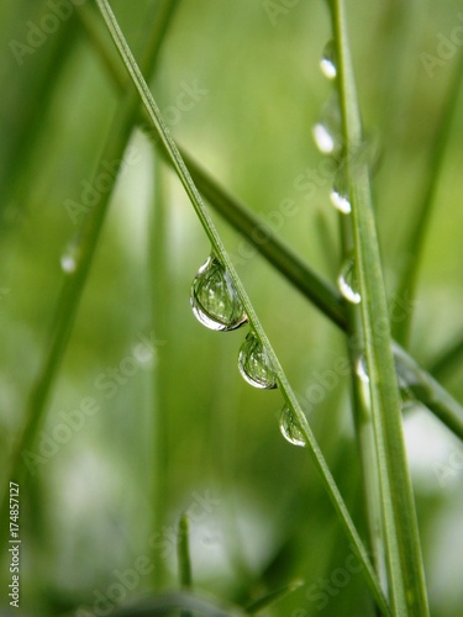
Need the farther of the grass blade at column 184, row 552 and the spot at column 447, row 242 from the camera.
The spot at column 447, row 242 sits farther back.
Need the farther of the transparent water bead at column 216, row 298 and the thin green stalk at column 161, row 364 from the camera.
The thin green stalk sits farther back.
Need the farther of the spot at column 417, row 116 and the blurred grass blade at column 269, row 244 from the camera.
The spot at column 417, row 116 sits farther back.
Need the farther of the spot at column 201, row 142 and the spot at column 425, row 389 from the camera.
The spot at column 201, row 142 sits farther back.
